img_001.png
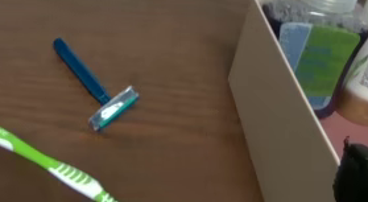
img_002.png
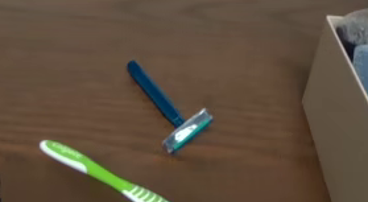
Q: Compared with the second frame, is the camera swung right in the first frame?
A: yes
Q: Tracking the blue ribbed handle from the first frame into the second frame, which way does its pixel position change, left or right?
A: right
